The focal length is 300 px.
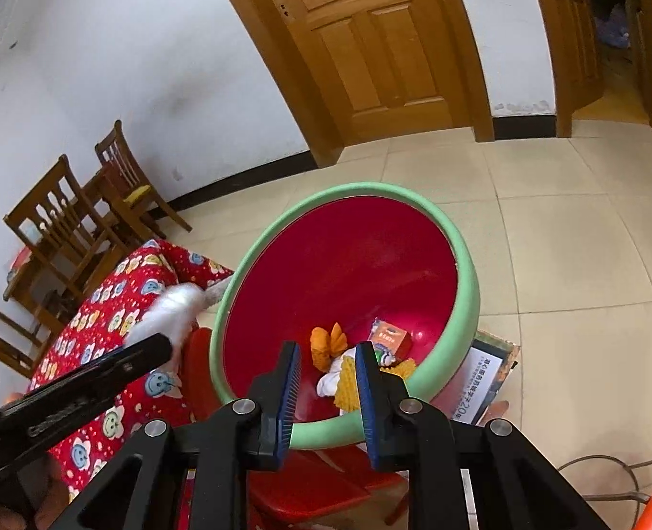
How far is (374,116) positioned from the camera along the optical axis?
59.79 inches

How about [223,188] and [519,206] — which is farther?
[223,188]

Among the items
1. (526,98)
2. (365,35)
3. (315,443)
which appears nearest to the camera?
(315,443)

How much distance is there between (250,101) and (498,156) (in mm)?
1299

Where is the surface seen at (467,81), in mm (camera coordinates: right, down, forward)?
(650, -857, 1067)

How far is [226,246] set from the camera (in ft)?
4.96

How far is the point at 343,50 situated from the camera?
4.126 ft

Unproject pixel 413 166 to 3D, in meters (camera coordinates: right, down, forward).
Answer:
(0.413, -0.465, 1.305)

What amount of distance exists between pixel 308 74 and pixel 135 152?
1.49 m

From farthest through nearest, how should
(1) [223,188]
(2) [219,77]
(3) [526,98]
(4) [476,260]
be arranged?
(1) [223,188] > (2) [219,77] > (3) [526,98] > (4) [476,260]

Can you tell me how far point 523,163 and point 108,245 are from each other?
198.7cm

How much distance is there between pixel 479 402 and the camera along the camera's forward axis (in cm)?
32.8

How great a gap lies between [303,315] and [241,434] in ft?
1.03

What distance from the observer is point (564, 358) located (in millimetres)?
511

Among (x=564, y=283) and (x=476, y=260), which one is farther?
(x=476, y=260)

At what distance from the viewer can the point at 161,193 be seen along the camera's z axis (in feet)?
7.18

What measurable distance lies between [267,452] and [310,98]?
1675mm

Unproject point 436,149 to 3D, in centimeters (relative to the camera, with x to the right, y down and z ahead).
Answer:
(55.2, -58.2, 133.5)

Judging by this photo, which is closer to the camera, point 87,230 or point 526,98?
point 526,98

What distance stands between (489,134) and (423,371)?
1.45 meters

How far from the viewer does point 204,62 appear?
1259 millimetres

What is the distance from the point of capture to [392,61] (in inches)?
48.99

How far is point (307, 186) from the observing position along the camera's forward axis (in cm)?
157.7
